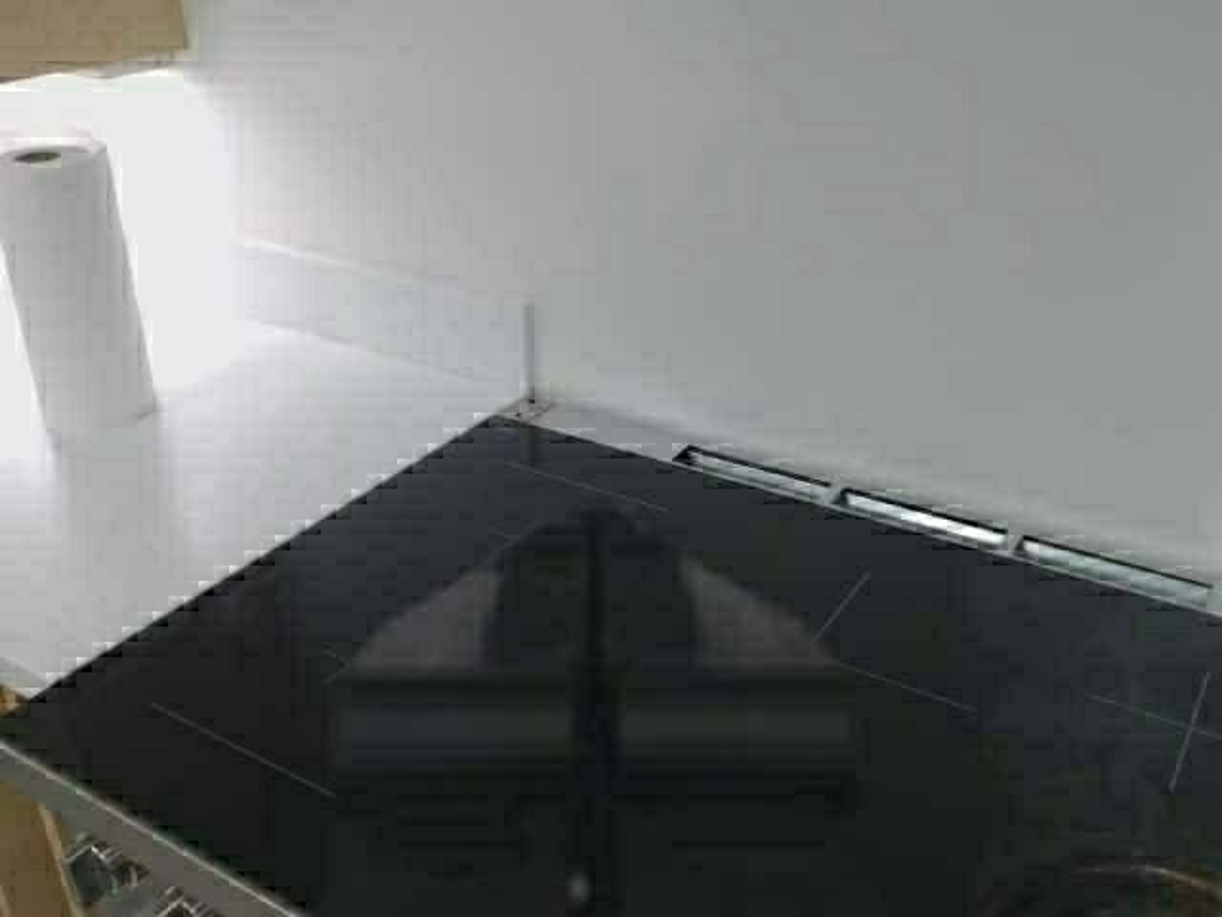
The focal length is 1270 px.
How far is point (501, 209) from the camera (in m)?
1.072
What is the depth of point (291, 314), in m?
1.248
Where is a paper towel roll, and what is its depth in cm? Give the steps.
Position in the image: (62, 230)
Edges: (42, 137), (100, 428)
Size in pixels = √((100 - 42)² + (428 - 137)²) = 297 px
Physical size ≈ 24.8 cm
Depth = focal length · physical size / size in pixels = 1270 · 24.8 / 297 = 106.0 cm
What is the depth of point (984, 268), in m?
0.901
